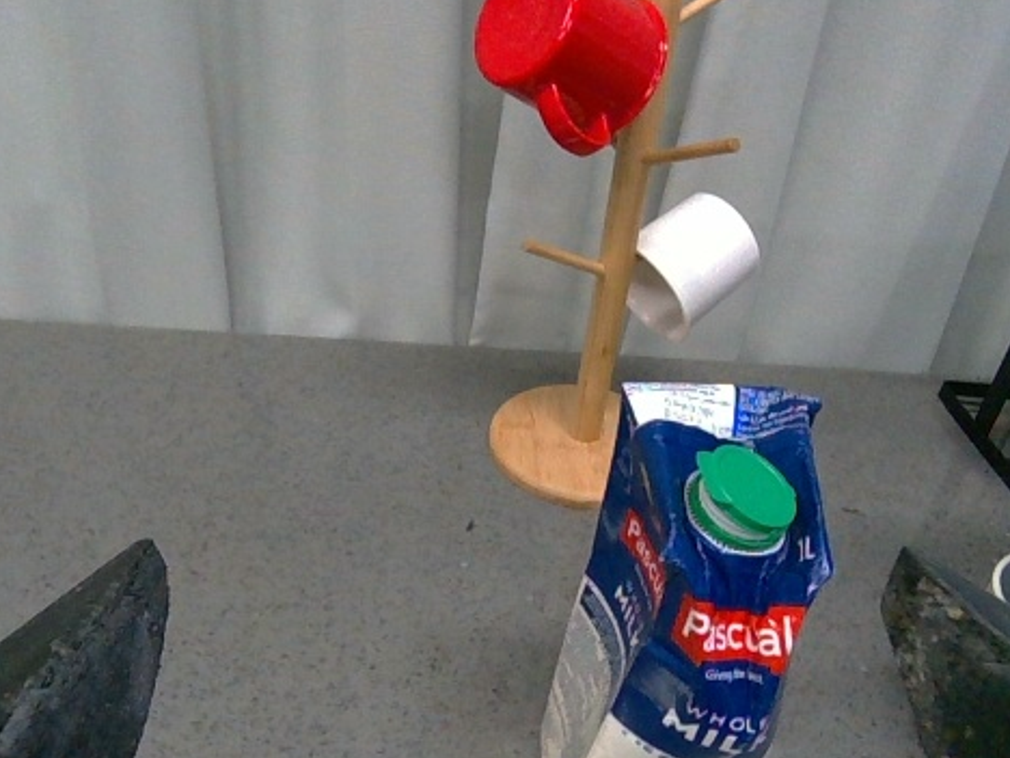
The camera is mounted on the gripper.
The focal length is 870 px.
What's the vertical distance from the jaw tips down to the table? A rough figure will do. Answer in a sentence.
The tips are 0.28 metres up.
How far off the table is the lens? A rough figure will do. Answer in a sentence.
It's 0.35 metres up.
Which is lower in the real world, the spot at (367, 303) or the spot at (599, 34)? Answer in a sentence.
It's the spot at (367, 303).
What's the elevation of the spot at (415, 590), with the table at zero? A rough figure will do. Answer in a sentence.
It's 0.00 metres up.
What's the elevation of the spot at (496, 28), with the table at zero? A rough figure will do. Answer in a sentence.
It's 0.27 metres up.
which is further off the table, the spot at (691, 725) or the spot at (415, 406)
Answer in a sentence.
It's the spot at (691, 725).
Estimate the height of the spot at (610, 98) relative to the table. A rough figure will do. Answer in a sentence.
Its height is 0.25 metres.
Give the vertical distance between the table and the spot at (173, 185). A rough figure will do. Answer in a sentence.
Its height is 0.12 metres.
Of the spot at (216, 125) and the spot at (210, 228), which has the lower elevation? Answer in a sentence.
It's the spot at (210, 228).
